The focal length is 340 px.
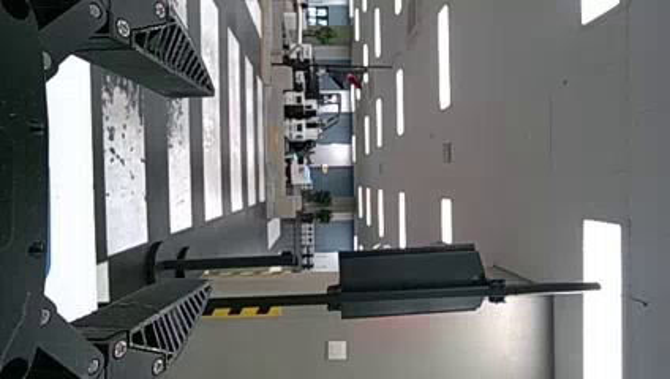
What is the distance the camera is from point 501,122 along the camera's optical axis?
120.50 inches

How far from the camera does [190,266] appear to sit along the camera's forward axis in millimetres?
2296

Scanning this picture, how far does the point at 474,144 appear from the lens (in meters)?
3.599

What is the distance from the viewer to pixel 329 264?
1348.7cm

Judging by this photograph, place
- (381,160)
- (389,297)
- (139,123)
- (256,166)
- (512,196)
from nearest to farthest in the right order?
(389,297)
(139,123)
(512,196)
(256,166)
(381,160)

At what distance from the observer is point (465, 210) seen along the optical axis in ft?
12.717

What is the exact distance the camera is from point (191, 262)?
2.288 m

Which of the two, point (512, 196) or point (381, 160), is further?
point (381, 160)

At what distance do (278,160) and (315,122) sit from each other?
3322mm

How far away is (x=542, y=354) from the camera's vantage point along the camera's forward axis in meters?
2.388

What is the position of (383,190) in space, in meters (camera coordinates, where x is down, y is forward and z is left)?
(0.053, 8.787, -1.225)

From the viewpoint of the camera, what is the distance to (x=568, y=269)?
226.0 cm

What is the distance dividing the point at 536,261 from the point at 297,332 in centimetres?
185.7

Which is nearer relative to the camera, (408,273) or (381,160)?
(408,273)

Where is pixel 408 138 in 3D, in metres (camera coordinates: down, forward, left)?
(-0.935, 6.373, -1.361)

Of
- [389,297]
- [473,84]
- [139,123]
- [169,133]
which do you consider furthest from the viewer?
[473,84]

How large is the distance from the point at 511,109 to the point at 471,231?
141.1cm

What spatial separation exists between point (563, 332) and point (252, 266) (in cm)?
216.6

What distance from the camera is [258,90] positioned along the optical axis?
6001 mm

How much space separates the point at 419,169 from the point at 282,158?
10.837ft

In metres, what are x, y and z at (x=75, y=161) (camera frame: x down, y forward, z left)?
(-0.037, 0.470, 0.361)

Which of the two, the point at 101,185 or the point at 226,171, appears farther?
the point at 226,171

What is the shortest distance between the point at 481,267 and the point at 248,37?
16.273ft
